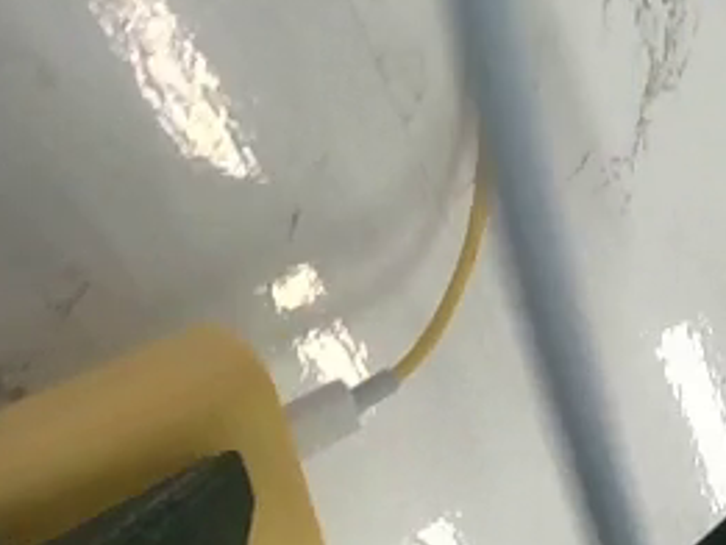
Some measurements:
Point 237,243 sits 0.189 metres from the camera.
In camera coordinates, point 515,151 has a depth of 0.209 metres.
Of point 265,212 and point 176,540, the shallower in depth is point 176,540.
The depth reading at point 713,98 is 0.227 metres.
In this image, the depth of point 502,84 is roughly 0.203 metres.
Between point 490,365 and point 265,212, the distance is 0.057 metres.
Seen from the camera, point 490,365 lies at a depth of 0.217 metres.
